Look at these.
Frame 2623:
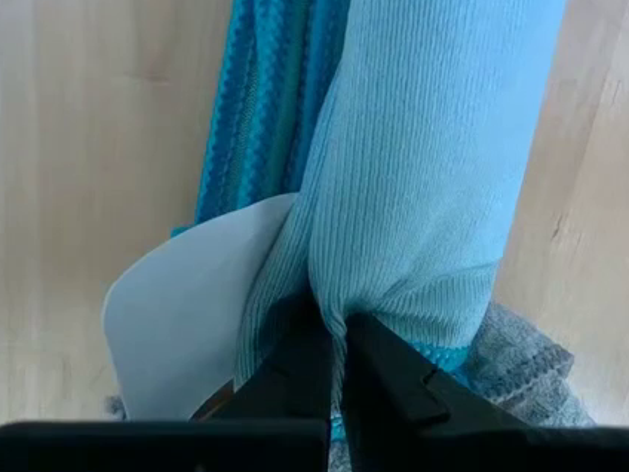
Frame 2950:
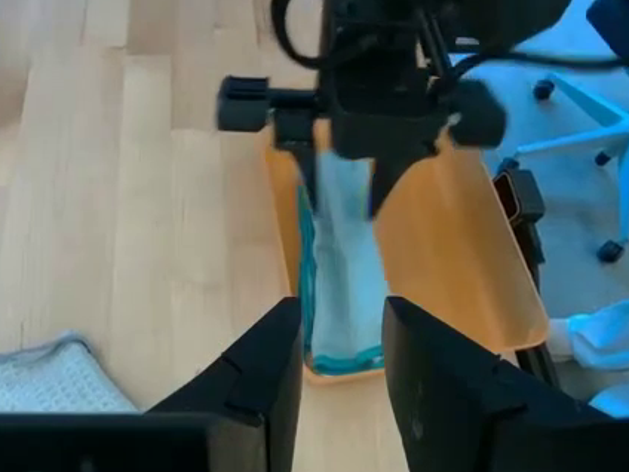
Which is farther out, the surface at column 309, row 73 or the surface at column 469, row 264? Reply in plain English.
Between the surface at column 309, row 73 and the surface at column 469, row 264, the more distant from the lens is the surface at column 309, row 73.

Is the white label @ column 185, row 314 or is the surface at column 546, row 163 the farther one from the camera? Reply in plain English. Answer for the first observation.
Given the white label @ column 185, row 314 and the surface at column 546, row 163, the farther one from the lens is the surface at column 546, row 163.

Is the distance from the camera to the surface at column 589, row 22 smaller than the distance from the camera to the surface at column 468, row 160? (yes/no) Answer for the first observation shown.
no

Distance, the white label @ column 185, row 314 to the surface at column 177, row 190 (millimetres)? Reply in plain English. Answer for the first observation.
distance from the white label @ column 185, row 314 to the surface at column 177, row 190 is roughly 25 mm

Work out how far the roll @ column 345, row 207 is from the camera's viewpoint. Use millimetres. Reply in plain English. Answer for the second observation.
The roll @ column 345, row 207 appears at a camera distance of 410 mm.

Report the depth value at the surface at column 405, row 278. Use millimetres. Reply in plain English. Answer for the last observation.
Along the camera's viewing axis, the surface at column 405, row 278 is 435 mm out.

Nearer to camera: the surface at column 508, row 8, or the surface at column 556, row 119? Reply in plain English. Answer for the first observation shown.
Comparing the surface at column 508, row 8 and the surface at column 556, row 119, the smaller distance from the camera belongs to the surface at column 508, row 8.

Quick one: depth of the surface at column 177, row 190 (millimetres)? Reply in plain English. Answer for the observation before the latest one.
The distance from the camera to the surface at column 177, row 190 is 96 mm.

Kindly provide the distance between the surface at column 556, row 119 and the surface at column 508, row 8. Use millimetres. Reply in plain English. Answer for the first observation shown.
The real-world distance between the surface at column 556, row 119 and the surface at column 508, row 8 is approximately 48 mm.

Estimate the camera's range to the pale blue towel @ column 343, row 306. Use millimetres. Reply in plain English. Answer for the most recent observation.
Measured from the camera, the pale blue towel @ column 343, row 306 is 374 mm away.

